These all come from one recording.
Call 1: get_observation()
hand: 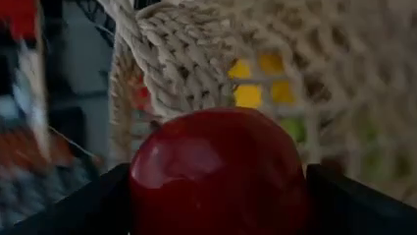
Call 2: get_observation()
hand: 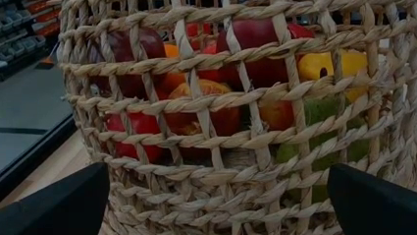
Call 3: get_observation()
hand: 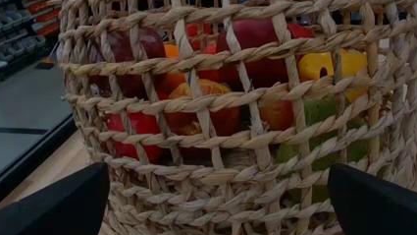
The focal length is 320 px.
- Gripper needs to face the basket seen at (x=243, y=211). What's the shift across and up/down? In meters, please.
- 0.019m right / 0.064m down
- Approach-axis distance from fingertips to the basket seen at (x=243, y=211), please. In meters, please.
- 0.074m
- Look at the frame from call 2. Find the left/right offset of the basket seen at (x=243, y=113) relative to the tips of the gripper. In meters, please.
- 0.017m right
